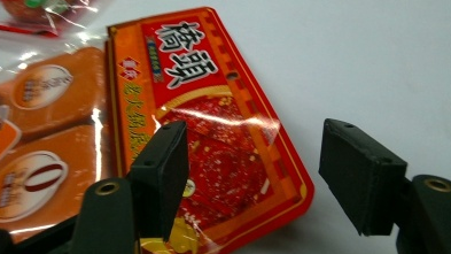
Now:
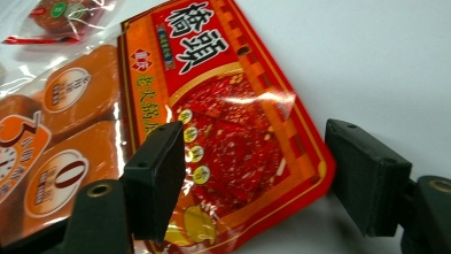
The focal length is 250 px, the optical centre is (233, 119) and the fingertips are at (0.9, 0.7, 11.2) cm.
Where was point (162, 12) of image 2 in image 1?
[152, 24]
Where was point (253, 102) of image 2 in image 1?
[240, 125]
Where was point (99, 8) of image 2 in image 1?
[83, 7]
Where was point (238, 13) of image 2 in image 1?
[228, 39]
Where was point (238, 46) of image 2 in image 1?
[227, 71]
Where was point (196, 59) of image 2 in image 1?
[186, 76]
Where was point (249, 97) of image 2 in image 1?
[237, 119]
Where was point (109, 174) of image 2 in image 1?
[91, 180]
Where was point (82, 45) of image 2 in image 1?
[60, 41]
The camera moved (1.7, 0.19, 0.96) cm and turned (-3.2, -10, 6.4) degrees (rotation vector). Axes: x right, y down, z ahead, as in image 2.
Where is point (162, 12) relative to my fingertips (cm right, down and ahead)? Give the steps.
In image 1: (152, 24)
Lens distortion: small
Corrected for the turn = (152, 24) rotated by (3.2, 10, -6.4) degrees = (186, 19)
Parallax in x = 186 - 162 = 24 px
Pixels from centre = 186 - 233 = -47 px
Depth = (focal length × move right - pixels from centre × move ahead) / parallax = (250 × 1.7 - (-47) × 0.96) / 24 = (425 - (-45.12)) / 24 = 470.12 / 24 = 19.6 cm
Right of the camera = (x - centre x) × depth / focal length = (162 - 233) × 19.6 / 250 = -5.6 cm
Down from the camera = (y - centre y) × depth / focal length = (12 - 119) × 19.6 / 250 = -8.4 cm
From the fingertips = (right, down, depth) - fingertips = (-5.6, -8.4, 19.6) - (0.9, 0.7, 11.2) = (-6.5, -9.1, 8.4) cm
Is that point where the fingertips would close? no
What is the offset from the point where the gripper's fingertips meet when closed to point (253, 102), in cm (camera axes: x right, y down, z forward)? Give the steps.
In image 1: (240, 125)
Lens distortion: small
Corrected for the turn = (240, 125) rotated by (3.2, 10, -6.4) degrees = (284, 108)
Parallax in x = 284 - 253 = 31 px
Pixels from centre = 284 - 233 = 51 px
Depth = (focal length × move right - pixels from centre × move ahead) / parallax = (250 × 1.7 - 51 × 0.96) / 31 = (425 - 48.96) / 31 = 376.04 / 31 = 12.1 cm
Right of the camera = (x - centre x) × depth / focal length = (253 - 233) × 12.1 / 250 = 1.0 cm
Down from the camera = (y - centre y) × depth / focal length = (102 - 119) × 12.1 / 250 = -0.8 cm
From the fingertips = (right, down, depth) - fingertips = (1.0, -0.8, 12.1) - (0.9, 0.7, 11.2) = (0.1, -1.5, 0.9) cm
Is that point where the fingertips would close? maybe
